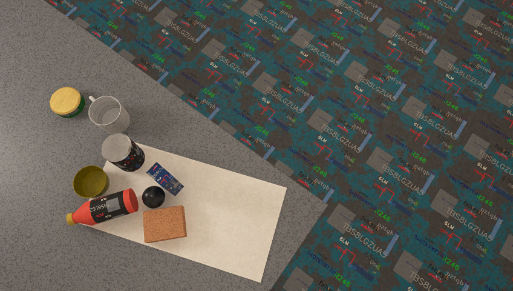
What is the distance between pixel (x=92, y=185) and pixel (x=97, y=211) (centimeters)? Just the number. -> 10.6
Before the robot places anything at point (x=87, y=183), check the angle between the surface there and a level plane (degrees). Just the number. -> 0
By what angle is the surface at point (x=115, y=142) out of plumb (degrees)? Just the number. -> 90
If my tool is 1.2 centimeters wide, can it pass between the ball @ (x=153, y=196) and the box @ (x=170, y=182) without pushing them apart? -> no
